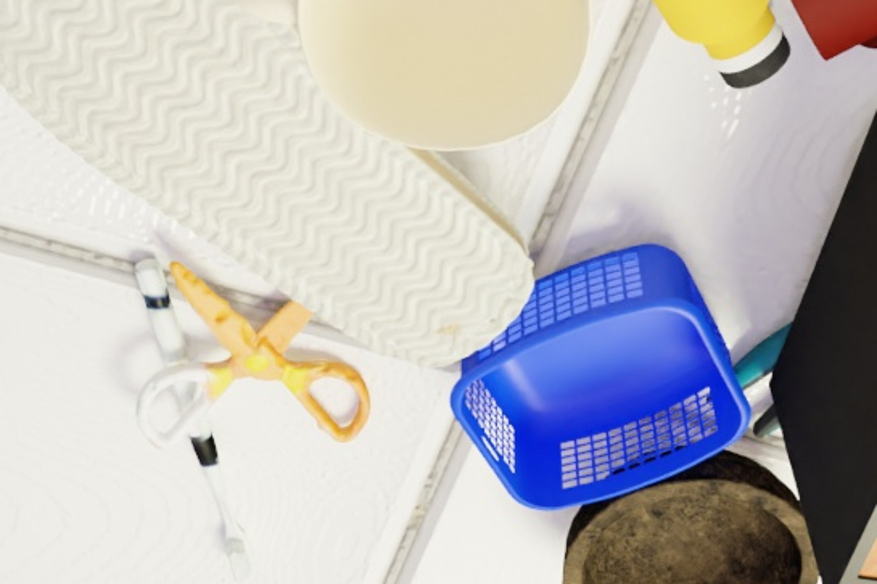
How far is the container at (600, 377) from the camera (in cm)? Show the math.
Edge pixels: (473, 444), (717, 324)
Real size ≈ 11.8 cm
Size in pixels = √((717 − 473)² + (444 − 324)²) = 272 px
Focal length ≈ 1480 px
Distance from the camera = focal length × real size / size in pixels = 1480 × 11.8 / 272 = 64.2 cm
